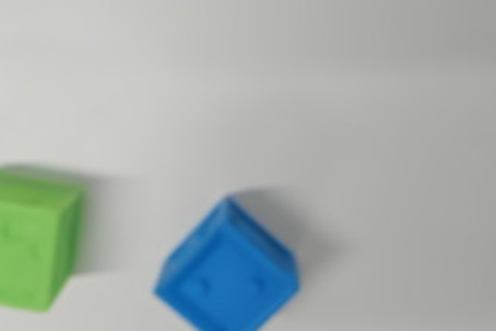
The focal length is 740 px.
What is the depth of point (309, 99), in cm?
39.9
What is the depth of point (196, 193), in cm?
41.3
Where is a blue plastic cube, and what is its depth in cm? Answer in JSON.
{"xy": [227, 275], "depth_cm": 37.3}
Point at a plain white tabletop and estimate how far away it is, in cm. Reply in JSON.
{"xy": [427, 68], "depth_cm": 39.4}
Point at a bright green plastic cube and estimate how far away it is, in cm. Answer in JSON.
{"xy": [8, 241], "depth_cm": 36.7}
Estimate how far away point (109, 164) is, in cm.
41.0
